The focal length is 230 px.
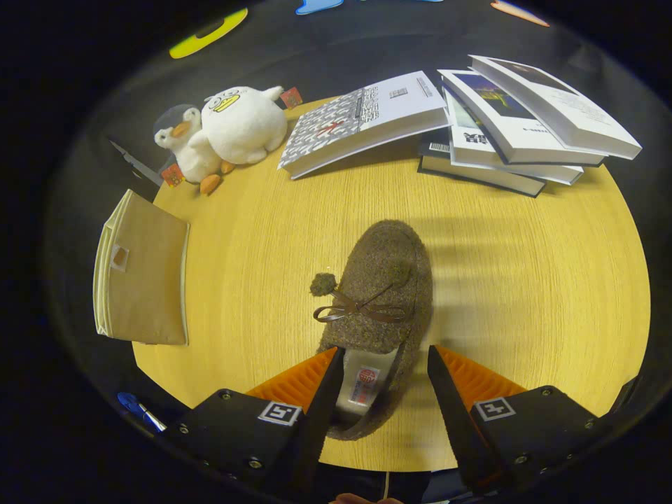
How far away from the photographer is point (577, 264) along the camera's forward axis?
0.156 m

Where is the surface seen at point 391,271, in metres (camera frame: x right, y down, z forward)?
(0.044, 0.018, 0.177)

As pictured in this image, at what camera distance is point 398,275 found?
174 mm

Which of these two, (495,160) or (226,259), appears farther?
(226,259)

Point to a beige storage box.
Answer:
(140, 269)

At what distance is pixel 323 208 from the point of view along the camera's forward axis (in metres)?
0.302

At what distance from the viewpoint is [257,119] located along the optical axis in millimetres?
320

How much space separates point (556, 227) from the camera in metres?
0.181

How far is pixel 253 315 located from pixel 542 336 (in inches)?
14.13

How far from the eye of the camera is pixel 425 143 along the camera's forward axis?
23.5 centimetres

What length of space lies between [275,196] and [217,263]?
156 millimetres

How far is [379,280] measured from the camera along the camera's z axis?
0.177 meters

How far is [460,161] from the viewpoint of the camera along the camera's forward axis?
208 millimetres

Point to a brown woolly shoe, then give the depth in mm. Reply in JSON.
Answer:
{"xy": [377, 294], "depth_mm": 171}

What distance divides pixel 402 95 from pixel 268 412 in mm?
364

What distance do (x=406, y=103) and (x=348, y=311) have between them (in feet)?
0.897

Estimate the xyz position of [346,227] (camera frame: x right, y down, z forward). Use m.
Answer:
(0.013, -0.034, 0.278)

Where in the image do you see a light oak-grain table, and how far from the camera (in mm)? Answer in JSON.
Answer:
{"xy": [523, 280], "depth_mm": 183}

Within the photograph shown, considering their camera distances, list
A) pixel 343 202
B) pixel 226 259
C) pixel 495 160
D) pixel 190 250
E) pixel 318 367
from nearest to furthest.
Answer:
pixel 318 367 < pixel 495 160 < pixel 343 202 < pixel 226 259 < pixel 190 250

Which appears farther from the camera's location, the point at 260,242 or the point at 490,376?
the point at 260,242
